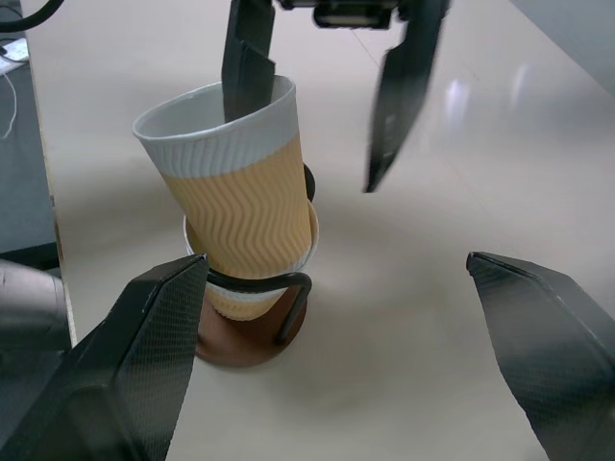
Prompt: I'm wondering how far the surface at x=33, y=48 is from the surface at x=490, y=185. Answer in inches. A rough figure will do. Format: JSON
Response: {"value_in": 20}

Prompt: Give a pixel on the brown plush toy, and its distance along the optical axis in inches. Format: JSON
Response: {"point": null, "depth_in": null}

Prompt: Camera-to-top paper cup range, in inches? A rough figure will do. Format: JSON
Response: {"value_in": 6}

